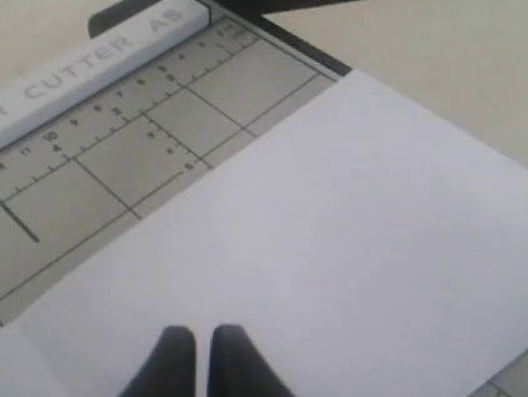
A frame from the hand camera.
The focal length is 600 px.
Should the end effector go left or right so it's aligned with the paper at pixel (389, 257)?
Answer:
right
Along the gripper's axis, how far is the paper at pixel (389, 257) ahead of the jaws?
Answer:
5.5cm
